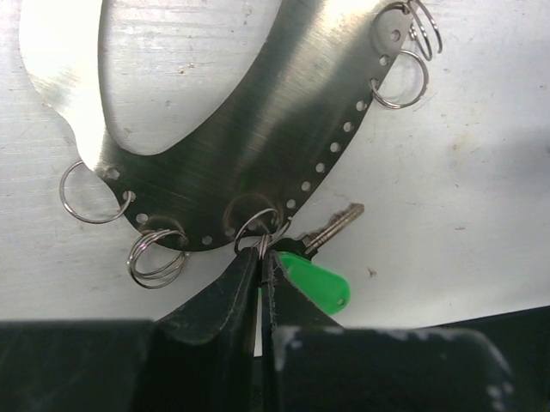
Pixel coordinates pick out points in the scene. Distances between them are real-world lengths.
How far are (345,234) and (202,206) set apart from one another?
66 mm

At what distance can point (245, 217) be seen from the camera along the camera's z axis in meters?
0.151

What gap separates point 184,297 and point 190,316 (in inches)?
3.29

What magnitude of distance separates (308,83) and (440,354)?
12.4 cm

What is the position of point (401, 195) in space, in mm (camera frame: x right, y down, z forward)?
(57, -5, 169)

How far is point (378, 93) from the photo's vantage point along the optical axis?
0.495ft

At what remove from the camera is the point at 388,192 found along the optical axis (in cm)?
16.7

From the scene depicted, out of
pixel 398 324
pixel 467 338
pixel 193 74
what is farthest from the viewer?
pixel 398 324

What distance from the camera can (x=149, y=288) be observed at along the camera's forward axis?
152 mm

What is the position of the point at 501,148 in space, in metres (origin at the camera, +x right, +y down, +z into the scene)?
(0.107, -0.027, 0.175)

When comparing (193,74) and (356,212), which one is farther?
(356,212)

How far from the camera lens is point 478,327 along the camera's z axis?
0.210 meters

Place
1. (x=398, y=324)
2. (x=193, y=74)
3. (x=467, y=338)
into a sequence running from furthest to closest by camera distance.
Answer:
(x=398, y=324) → (x=193, y=74) → (x=467, y=338)

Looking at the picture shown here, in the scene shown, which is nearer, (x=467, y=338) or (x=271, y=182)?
(x=467, y=338)

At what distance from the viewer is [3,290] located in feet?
0.452

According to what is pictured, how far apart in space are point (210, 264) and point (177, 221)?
2.4cm

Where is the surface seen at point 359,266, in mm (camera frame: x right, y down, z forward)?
(40, 29, 175)

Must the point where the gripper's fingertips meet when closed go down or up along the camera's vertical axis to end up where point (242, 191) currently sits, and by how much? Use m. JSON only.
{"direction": "up", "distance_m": 0.024}

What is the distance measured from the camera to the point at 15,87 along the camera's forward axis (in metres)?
0.119

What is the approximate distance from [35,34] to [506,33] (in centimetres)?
17.9

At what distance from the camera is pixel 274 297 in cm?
9.1

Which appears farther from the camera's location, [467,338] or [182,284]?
[182,284]

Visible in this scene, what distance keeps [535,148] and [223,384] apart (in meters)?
0.188

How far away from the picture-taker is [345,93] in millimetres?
145

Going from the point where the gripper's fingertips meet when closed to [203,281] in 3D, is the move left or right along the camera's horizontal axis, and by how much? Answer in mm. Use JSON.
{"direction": "left", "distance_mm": 25}

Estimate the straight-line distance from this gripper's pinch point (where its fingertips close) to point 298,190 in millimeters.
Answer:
30

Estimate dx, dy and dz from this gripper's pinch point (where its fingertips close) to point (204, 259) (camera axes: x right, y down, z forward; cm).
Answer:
(-2.4, 0.4, 0.5)
